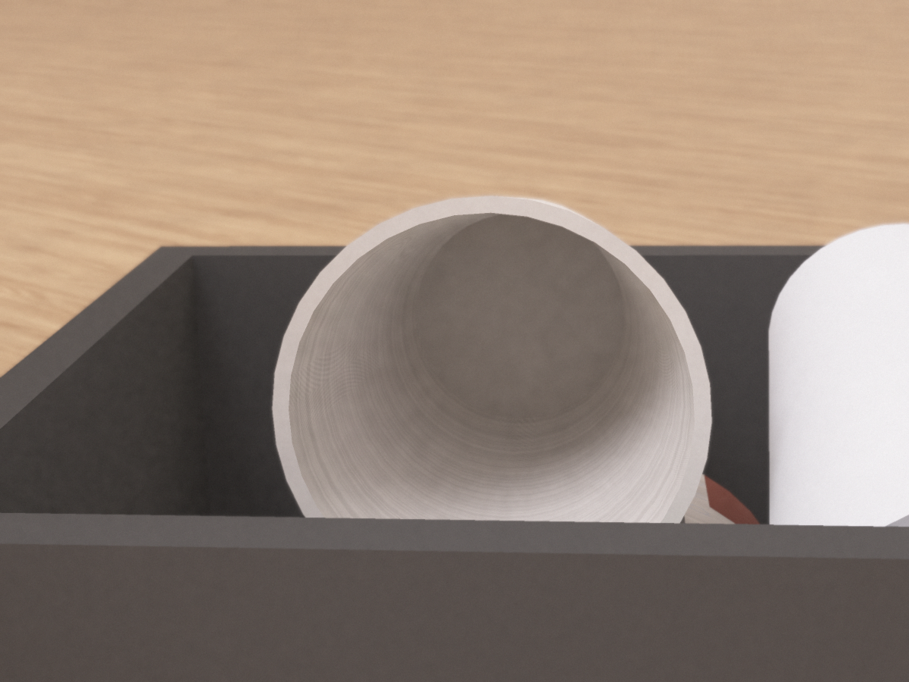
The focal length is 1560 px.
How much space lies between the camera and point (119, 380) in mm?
351

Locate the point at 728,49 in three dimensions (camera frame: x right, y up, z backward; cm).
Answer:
(36.2, 38.5, -205.9)

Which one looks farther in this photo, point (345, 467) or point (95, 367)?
point (95, 367)

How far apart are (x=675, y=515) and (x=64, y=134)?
125.9 centimetres

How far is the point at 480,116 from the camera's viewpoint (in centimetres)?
150.7

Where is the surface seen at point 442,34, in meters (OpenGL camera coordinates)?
(-0.018, 0.465, -2.366)

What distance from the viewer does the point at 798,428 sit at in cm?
28.9

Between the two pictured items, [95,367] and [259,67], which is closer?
[95,367]

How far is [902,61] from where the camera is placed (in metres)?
1.886

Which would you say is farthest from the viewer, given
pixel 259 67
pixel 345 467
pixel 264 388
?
pixel 259 67

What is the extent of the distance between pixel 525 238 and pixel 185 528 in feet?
0.495

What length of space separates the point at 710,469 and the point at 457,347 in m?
0.088

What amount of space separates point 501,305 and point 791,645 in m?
0.158

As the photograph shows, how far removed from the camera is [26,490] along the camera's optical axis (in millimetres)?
294

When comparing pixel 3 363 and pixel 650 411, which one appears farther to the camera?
pixel 3 363

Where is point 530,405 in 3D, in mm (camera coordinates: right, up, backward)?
(18, -15, -373)

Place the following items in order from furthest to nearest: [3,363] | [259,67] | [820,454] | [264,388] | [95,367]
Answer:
1. [259,67]
2. [3,363]
3. [264,388]
4. [95,367]
5. [820,454]

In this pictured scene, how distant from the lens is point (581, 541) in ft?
0.745

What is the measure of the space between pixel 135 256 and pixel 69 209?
0.172m

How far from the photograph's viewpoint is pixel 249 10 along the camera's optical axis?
9.603ft

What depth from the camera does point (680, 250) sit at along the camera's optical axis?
406mm

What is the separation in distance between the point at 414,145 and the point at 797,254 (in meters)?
0.962

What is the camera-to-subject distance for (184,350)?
0.405 metres
